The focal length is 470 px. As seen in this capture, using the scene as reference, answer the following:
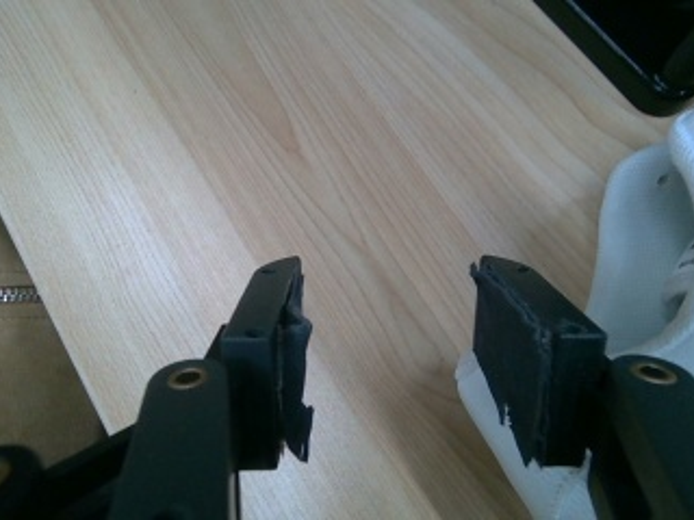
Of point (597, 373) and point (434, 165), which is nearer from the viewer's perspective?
point (597, 373)

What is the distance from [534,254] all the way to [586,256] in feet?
0.06

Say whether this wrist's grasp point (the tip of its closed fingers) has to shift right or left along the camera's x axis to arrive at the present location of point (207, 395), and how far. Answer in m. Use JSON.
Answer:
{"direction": "left", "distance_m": 0.029}

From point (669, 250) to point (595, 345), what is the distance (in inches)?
4.47

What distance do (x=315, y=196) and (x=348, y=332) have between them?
5.7 centimetres

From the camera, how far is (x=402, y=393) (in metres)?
0.17

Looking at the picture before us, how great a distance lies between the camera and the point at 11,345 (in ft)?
0.64

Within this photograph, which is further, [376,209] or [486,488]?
[376,209]

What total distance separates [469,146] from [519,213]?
0.03 meters

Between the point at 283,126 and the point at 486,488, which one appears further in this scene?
the point at 283,126

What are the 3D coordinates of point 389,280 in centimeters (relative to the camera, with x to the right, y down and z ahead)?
(1.6, 0.8, 18.2)

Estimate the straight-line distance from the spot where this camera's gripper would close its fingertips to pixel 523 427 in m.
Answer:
0.04

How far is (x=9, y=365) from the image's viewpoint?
0.632 feet

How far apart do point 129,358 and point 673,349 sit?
6.94 inches

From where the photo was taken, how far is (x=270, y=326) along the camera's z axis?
0.246 ft

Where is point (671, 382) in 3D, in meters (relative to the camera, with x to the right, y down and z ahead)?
(0.046, 0.017, 0.066)

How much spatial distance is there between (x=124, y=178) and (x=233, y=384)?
6.33 inches

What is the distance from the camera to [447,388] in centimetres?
17.0

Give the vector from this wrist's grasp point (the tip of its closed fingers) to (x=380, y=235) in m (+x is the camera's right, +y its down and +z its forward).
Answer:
(0.004, -0.016, 0.074)

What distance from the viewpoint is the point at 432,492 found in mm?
162

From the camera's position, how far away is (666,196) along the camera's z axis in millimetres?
157

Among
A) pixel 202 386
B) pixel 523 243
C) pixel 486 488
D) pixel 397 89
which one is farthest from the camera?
pixel 397 89

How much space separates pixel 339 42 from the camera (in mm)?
210

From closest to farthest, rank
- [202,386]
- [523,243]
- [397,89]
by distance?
[202,386] → [523,243] → [397,89]

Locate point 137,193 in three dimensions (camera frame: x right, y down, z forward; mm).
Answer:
(-89, -28, 200)

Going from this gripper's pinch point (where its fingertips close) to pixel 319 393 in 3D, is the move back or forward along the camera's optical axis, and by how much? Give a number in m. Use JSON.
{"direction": "forward", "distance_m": 0.061}

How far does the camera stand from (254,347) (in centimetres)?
7.2
